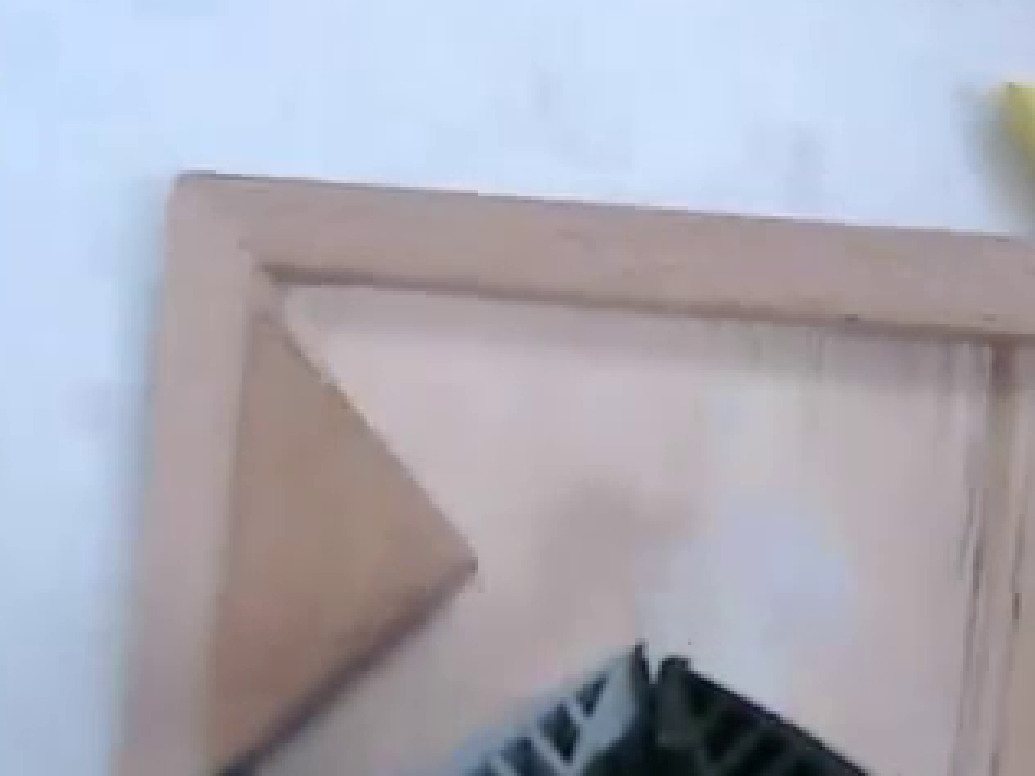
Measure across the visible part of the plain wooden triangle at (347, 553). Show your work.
Real size ~ 2.8 cm
Endpoints: (231, 540), (472, 567)
Size in the image = sqrt((472 - 231)**2 + (567 - 540)**2) = 243 px
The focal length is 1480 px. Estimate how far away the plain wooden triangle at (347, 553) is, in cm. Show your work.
Depth = focal length * real size / size in the image = 1480 * 2.8 / 243 = 17.1 cm
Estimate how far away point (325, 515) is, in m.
0.17
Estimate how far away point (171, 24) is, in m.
0.18
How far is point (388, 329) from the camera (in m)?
0.17
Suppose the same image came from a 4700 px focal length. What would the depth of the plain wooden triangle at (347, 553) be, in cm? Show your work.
Depth = focal length * real size / size in the image = 4700 * 2.8 / 243 = 54.2 cm
